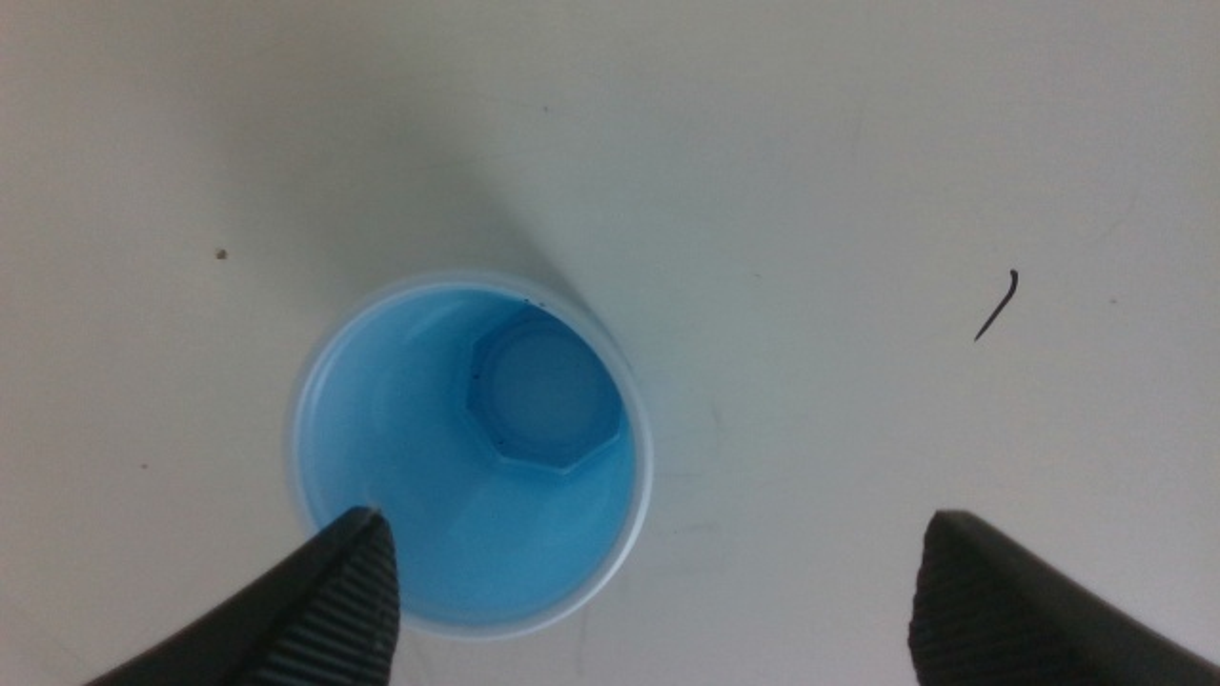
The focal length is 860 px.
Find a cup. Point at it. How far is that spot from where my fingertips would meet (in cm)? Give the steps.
Where the fingertips would meet: pixel (658, 570), depth ≈ 11.9 cm
Cup: pixel (467, 448), depth ≈ 23.7 cm
Forward = object depth − fingertip depth = 23.7 − 11.9 = 11.8 cm
Right of the fingertips ≈ -4.6 cm
Down from the fingertips ≈ -0.2 cm
Distance = √(forward² + right² + down²) = √(11.8² + (-4.6)² + (-0.2)²) = 12.7 cm
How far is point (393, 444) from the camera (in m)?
0.208
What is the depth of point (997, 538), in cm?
10.6
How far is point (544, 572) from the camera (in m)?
0.203
